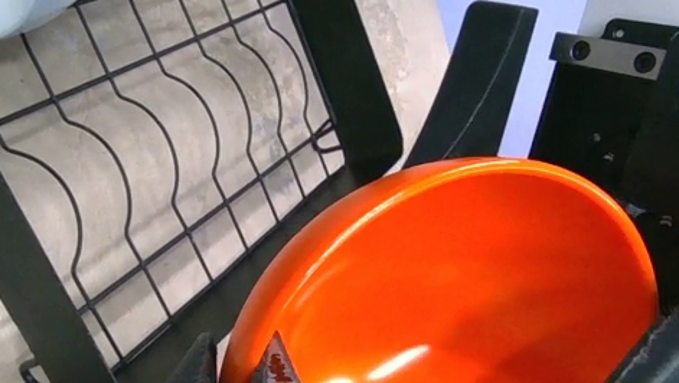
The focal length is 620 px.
**am i right that point (395, 59) is further from camera than point (430, 242)
Return a boolean.**
true

**How far is point (355, 321) from me, looking through this camera in centimetres? Number only.**
16.2

**Distance of point (245, 265) from the lens in centimetres? Number only.**
37.0

